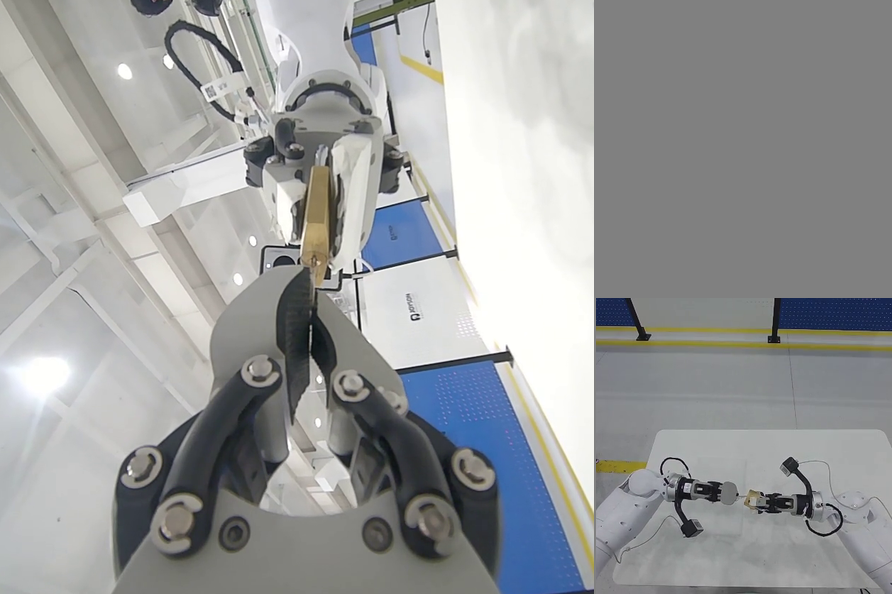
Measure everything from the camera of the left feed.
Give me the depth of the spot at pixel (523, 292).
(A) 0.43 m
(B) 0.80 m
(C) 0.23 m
A
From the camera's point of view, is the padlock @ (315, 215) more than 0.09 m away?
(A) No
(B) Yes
B
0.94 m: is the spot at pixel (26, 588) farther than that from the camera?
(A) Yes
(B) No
A
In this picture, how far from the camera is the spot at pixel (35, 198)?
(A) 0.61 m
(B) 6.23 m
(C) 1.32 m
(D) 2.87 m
D
